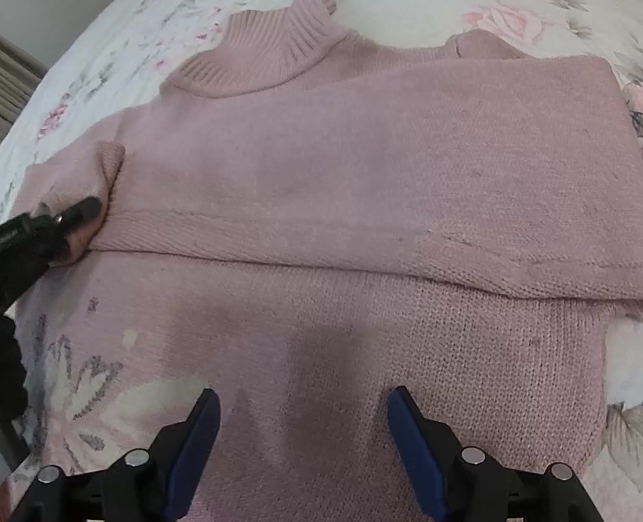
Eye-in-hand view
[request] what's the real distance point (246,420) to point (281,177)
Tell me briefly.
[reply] About 0.122 metres.
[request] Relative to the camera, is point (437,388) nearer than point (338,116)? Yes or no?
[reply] yes
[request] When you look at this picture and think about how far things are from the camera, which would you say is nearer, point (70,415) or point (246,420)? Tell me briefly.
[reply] That's point (246,420).
